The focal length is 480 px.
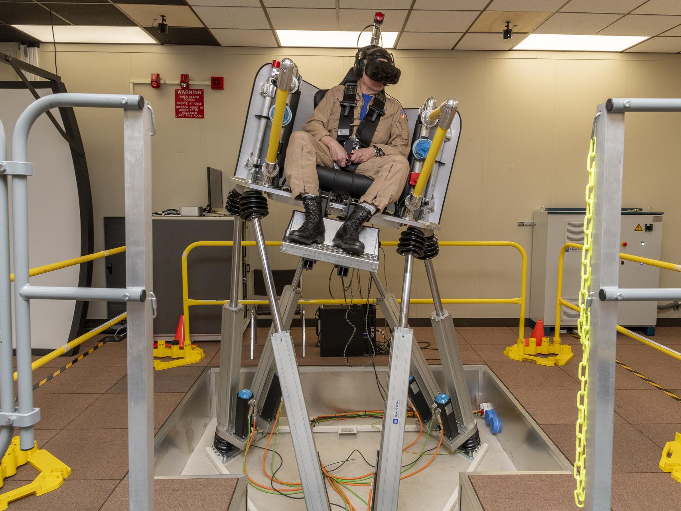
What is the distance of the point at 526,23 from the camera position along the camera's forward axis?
4.43 metres

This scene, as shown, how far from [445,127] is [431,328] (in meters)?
3.48

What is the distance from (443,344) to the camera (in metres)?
3.13

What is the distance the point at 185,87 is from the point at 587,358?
494 centimetres

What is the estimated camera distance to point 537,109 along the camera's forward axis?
17.5 feet

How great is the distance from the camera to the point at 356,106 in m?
3.08

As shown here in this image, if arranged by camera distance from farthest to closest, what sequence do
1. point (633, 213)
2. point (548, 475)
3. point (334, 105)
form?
point (633, 213) → point (334, 105) → point (548, 475)

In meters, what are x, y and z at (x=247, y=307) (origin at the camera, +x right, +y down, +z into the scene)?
(-0.94, 0.53, 4.92)

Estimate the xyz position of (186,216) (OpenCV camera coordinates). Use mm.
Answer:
(-1454, -368, 4596)

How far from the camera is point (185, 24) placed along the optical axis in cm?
455

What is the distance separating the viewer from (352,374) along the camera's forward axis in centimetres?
403

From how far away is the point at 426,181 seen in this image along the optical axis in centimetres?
258

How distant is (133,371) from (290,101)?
219cm

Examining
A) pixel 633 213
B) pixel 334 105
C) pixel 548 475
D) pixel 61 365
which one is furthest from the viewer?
pixel 633 213

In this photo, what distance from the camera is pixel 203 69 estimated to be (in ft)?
17.0

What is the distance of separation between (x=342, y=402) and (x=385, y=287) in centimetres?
168

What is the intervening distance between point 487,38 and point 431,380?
350 cm

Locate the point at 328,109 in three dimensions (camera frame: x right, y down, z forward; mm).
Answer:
(-71, -910, 3031)

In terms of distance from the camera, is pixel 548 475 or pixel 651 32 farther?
pixel 651 32

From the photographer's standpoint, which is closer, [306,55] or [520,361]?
[520,361]

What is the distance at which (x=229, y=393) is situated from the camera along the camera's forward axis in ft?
10.4

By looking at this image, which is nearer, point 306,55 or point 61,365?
point 61,365

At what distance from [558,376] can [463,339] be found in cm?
119
